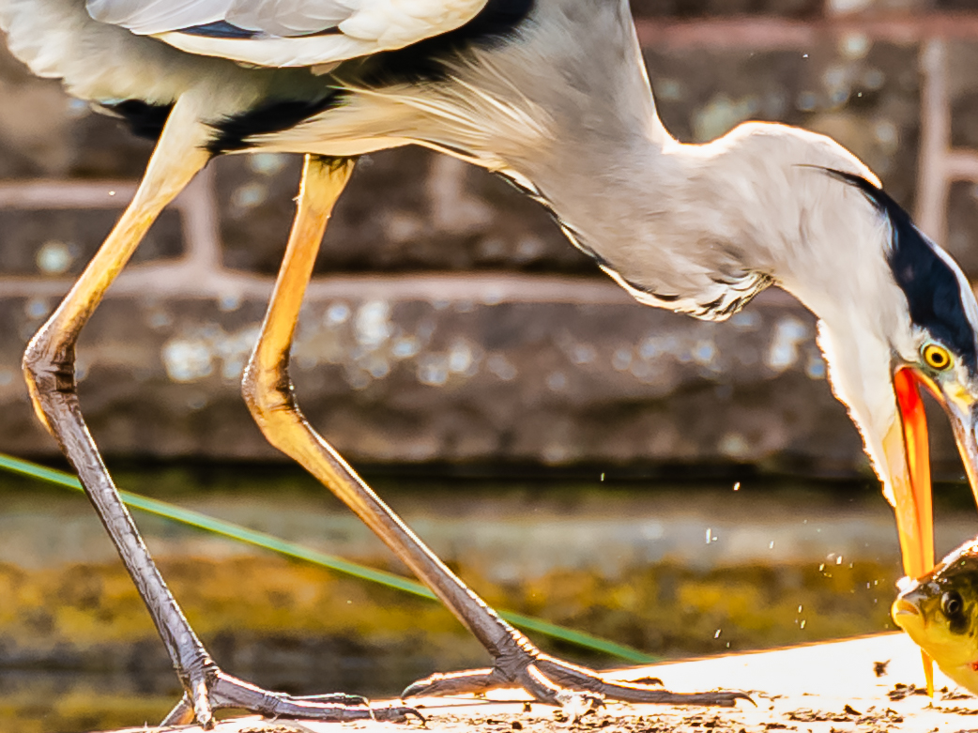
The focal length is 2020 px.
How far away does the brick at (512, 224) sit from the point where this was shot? approx. 114.7 cm
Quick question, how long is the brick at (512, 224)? approx. 40.2 cm
